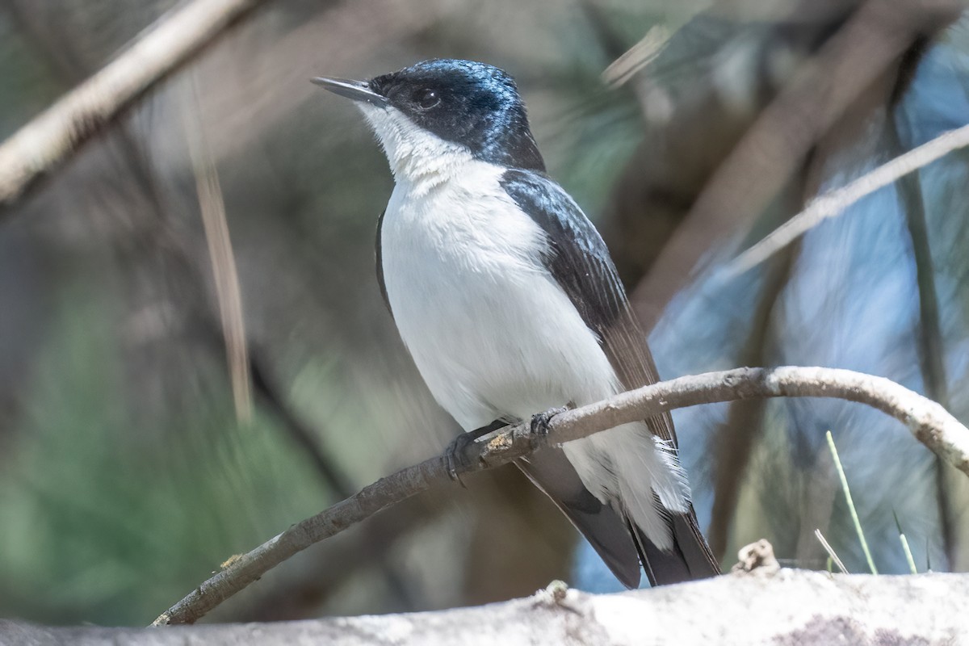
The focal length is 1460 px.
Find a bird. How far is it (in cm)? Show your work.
Position in the image: (522, 307)
Endpoints: (397, 71), (669, 582)
Size in the image = sqrt((669 - 397)**2 + (582 - 71)**2) = 579 px
Actual size ~ 13.7 cm
Depth = focal length * actual size / size in the image = 1460 * 13.7 / 579 = 34.5 cm
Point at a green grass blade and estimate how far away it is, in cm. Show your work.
Position in the image: (851, 504)
Endpoints: (828, 431), (874, 573)
Size in the image = sqrt((874 - 828)**2 + (573 - 431)**2) = 149 px
Actual size ~ 3.2 cm
Depth = focal length * actual size / size in the image = 1460 * 3.2 / 149 = 31.4 cm
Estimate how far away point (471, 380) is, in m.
0.346
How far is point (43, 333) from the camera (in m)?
0.358
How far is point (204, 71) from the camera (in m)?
0.351
